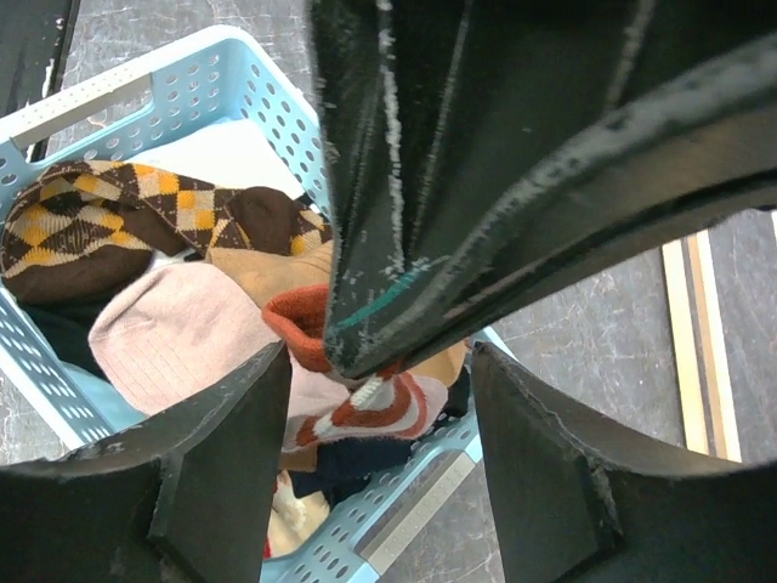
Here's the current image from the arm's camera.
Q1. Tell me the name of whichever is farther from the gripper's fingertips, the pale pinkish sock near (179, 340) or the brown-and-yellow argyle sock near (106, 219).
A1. the brown-and-yellow argyle sock

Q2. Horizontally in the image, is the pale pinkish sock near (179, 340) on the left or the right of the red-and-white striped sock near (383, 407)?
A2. left

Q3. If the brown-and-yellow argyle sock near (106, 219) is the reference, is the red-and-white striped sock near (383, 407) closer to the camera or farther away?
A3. closer

